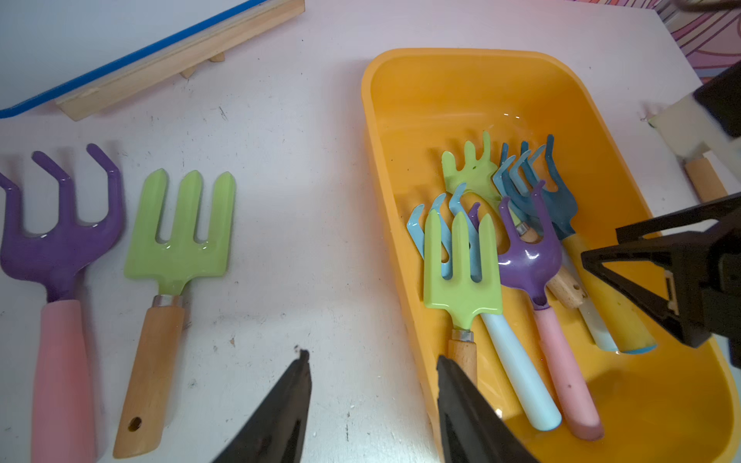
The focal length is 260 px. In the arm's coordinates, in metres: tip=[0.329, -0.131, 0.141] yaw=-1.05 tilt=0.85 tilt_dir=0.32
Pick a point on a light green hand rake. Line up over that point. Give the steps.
Light green hand rake: at (181, 259)
Spot straight below the gripper: (337, 351)
Offset right in the picture ≈ -0.126 m
Offset up in the picture ≈ 0.064 m
Picture right, in the arm's axes = (cos(yaw), sin(yaw)) = (cos(-1.05), sin(-1.05)) = (0.498, -0.867)
Picture up, in the arm's axes = (-sin(yaw), cos(yaw)) = (0.867, 0.498)
Move = offset right · picture right + offset up · picture up = -0.126 · (0.498, -0.867) + 0.064 · (0.867, 0.498) = (-0.007, 0.141) m
New position = tip + move = (0.329, -0.131) + (-0.007, 0.141) = (0.322, 0.010) m
Distance to move = √((-0.007)² + 0.141²) = 0.141 m
Already lined up (within 0.02 m)? 0.141 ≥ 0.02, so no
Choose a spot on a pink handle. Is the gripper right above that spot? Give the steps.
Pink handle: at (577, 404)
Spot straight below the gripper: (337, 351)
Offset right in the picture ≈ 0.199 m
Offset up in the picture ≈ -0.041 m
Picture right, in the arm's axes = (cos(yaw), sin(yaw)) = (cos(-1.05), sin(-1.05)) = (0.498, -0.867)
Picture up, in the arm's axes = (-sin(yaw), cos(yaw)) = (0.867, 0.498)
Move = offset right · picture right + offset up · picture up = 0.199 · (0.498, -0.867) + (-0.041) · (0.867, 0.498) = (0.064, -0.193) m
New position = tip + move = (0.329, -0.131) + (0.064, -0.193) = (0.393, -0.324) m
Distance to move = √(0.064² + (-0.193)²) = 0.203 m
Lined up (within 0.02 m)? 0.203 ≥ 0.02, so no
